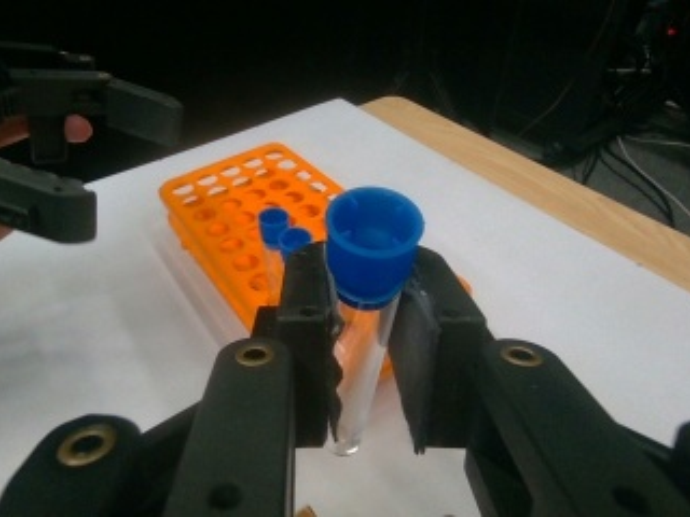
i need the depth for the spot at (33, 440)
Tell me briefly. Somewhere near 270 mm.
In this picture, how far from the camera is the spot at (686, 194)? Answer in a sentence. I'd say 1556 mm.
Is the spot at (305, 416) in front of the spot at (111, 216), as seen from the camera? yes
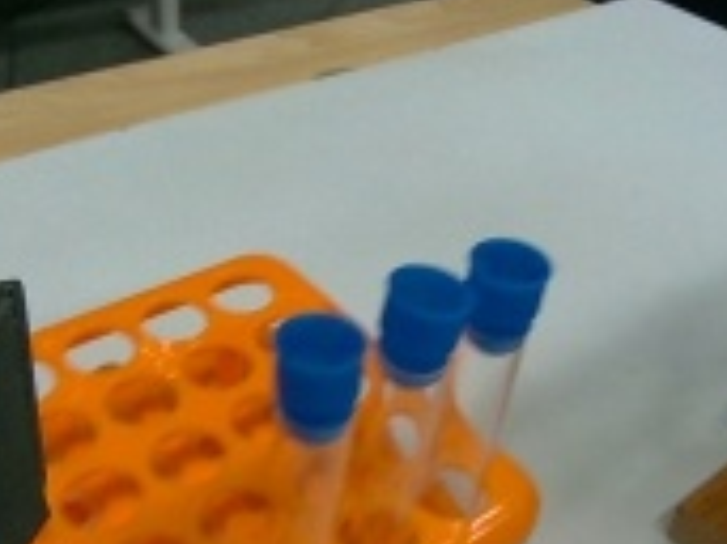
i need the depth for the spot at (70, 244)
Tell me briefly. Somewhere near 363 mm.
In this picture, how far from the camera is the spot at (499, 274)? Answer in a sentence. I'd say 175 mm.
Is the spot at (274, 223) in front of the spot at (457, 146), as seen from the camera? yes
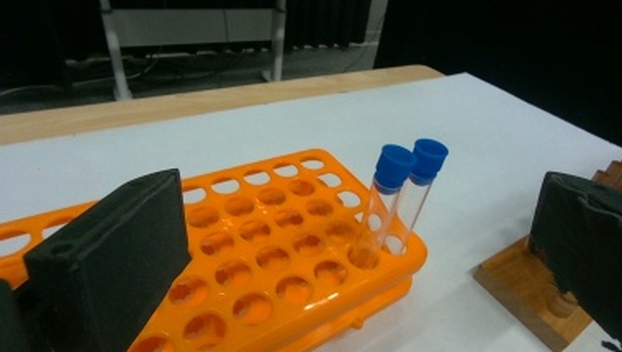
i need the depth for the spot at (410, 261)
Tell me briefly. Somewhere near 203 mm.
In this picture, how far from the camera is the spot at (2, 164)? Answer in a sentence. I'd say 296 mm.
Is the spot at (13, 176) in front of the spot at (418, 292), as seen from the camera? no
